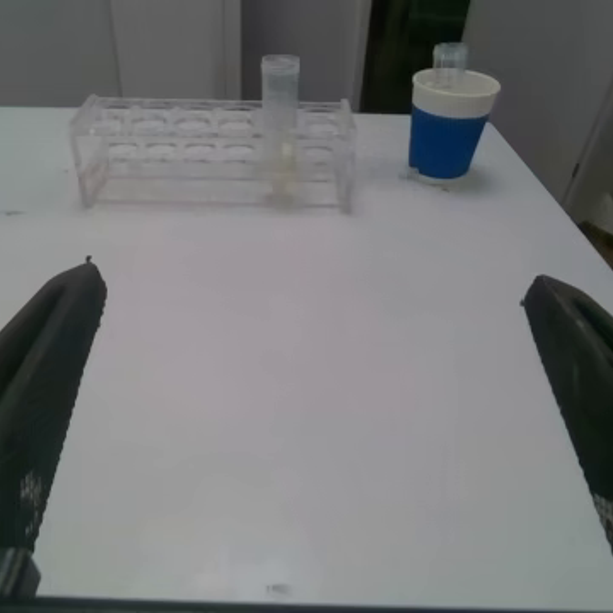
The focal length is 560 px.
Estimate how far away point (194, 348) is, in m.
0.35
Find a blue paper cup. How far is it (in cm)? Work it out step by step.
Position in the image: (452, 109)
Edges: (450, 179), (457, 80)
Size in the image = √((457 − 450)² + (179 − 80)²) = 99 px
Real size ≈ 9.0 cm
Distance from the camera = focal length × real size / size in the image = 560 × 9.0 / 99 = 50.9 cm
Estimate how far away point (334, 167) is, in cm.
51.3
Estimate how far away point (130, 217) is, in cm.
47.9
